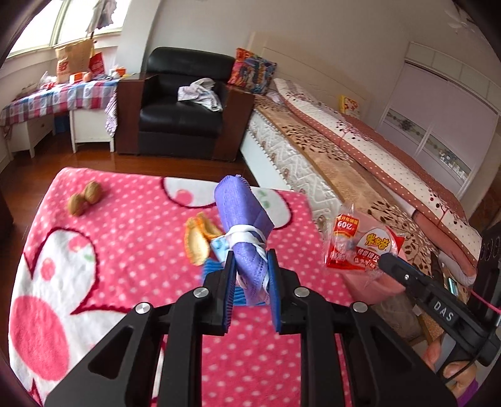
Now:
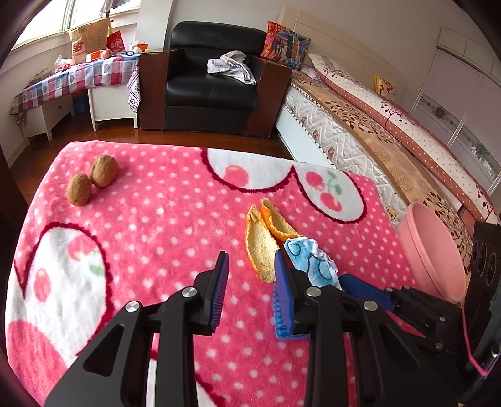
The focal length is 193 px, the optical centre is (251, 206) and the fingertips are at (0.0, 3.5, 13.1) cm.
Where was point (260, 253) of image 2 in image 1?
[194, 247]
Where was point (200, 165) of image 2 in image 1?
[159, 190]
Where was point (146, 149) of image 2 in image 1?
[122, 178]
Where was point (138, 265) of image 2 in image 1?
[117, 254]
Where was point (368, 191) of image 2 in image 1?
[297, 205]
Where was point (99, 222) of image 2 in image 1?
[91, 227]
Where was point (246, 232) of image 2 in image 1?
[185, 234]
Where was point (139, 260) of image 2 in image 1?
[117, 251]
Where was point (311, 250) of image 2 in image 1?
[227, 245]
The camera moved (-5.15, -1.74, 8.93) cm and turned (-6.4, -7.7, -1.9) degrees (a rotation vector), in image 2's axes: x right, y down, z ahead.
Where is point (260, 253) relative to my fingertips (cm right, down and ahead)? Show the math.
Same point in image 1: (194, 247)
Lens distortion: too large to triangulate
Depth by eye ~ 17.2 cm
Right of the camera = (x - centre x) * depth / focal length = (260 - 251) * 17.2 / 193 = 0.8 cm
Down from the camera = (y - centre y) * depth / focal length = (253 - 206) * 17.2 / 193 = 4.2 cm
Offset = (right, down, depth) - fingertips = (0.8, 4.2, 17.2) - (0.0, 3.5, 13.1) = (0.8, 0.7, 4.1) cm
Between the fingers? no
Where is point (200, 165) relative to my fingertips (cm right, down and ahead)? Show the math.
Same point in image 1: (159, 190)
Lens distortion: too large to triangulate
Depth by eye ~ 22.4 cm
Right of the camera ~ -6.1 cm
Down from the camera ~ -4.9 cm
Offset = (right, down, depth) - fingertips = (-6.1, -4.9, 22.4) - (0.0, 3.5, 13.1) = (-6.1, -8.4, 9.3) cm
Between the fingers? no
